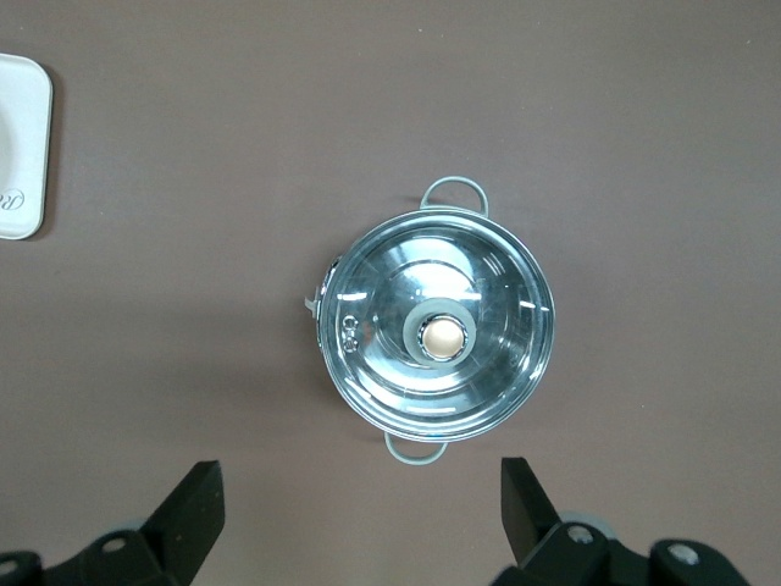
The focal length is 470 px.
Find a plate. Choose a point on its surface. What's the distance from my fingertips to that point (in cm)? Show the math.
Where the fingertips would meet: pixel (362, 466), depth ~ 16.4 cm
Plate: pixel (26, 84), depth ~ 56.9 cm
Ahead = object depth - fingertip depth = 56.9 - 16.4 = 40.5 cm
Right of the fingertips ~ -43.6 cm
Down from the fingertips ~ -31.5 cm
Total distance = sqrt(ahead**2 + right**2 + down**2) = sqrt(40.5**2 + (-43.6)**2 + (-31.5)**2) = 67.3 cm
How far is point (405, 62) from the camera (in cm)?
58.1
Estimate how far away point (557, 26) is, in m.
0.580
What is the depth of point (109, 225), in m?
0.593
